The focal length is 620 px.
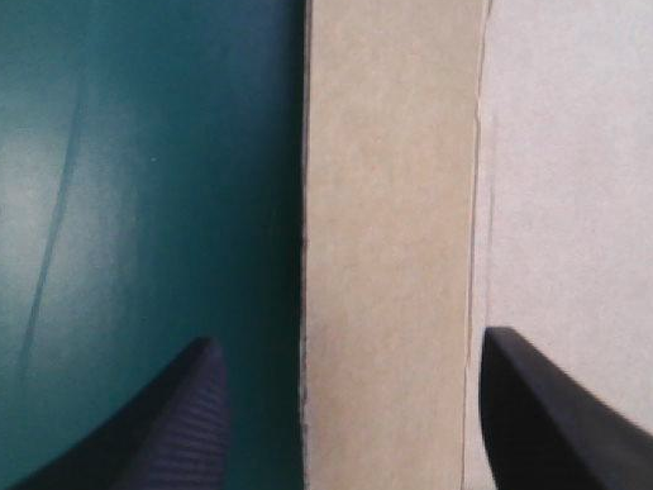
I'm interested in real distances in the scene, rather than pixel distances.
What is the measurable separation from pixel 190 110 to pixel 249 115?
20 mm

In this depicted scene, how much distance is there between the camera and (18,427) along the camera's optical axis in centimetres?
23.2

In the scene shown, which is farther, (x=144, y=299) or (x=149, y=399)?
(x=144, y=299)

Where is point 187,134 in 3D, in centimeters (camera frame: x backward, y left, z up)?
(-21.6, 4.8, 3.8)

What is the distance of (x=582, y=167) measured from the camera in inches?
8.90

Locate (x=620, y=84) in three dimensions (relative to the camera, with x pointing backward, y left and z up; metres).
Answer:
(-0.222, -0.106, 0.058)

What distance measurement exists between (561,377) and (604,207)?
154mm

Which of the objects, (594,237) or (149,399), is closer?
(149,399)

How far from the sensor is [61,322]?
226mm

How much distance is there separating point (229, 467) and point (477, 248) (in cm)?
12.2

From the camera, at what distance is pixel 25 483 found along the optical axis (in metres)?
0.076

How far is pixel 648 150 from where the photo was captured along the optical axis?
226 millimetres

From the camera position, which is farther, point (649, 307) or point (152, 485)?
point (649, 307)

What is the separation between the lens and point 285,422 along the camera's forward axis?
237 mm

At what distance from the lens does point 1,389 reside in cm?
22.9

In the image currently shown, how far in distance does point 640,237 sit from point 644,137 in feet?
0.122

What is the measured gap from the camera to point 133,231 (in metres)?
0.221

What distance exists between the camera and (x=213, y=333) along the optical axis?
0.229 meters

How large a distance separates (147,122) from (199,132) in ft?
0.058

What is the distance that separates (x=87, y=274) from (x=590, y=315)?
0.603ft

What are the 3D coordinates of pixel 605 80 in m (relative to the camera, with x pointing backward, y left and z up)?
(-0.221, -0.100, 0.059)
